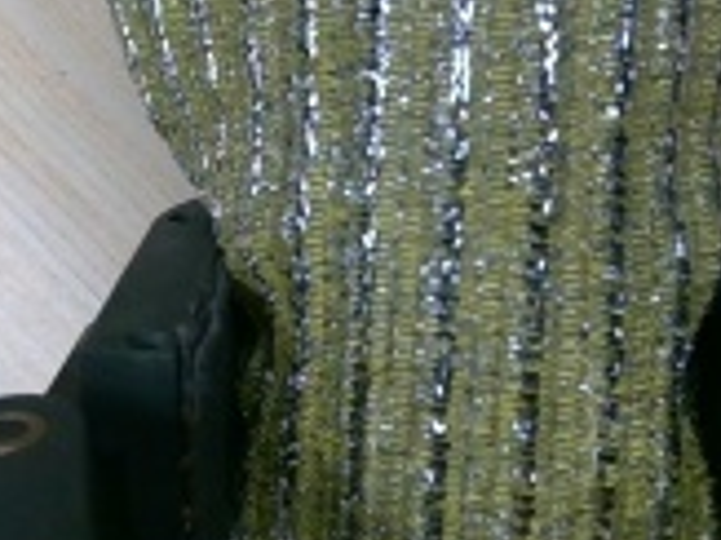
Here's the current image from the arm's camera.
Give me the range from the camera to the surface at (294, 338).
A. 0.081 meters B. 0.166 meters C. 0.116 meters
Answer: A
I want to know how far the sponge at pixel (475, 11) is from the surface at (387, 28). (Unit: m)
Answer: 0.007 meters
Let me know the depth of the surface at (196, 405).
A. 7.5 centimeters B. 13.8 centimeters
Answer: A
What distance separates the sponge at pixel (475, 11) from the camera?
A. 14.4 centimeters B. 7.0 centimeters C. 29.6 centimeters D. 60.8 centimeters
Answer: B
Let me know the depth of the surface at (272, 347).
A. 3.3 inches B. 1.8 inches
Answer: A
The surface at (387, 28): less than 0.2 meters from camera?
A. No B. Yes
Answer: B
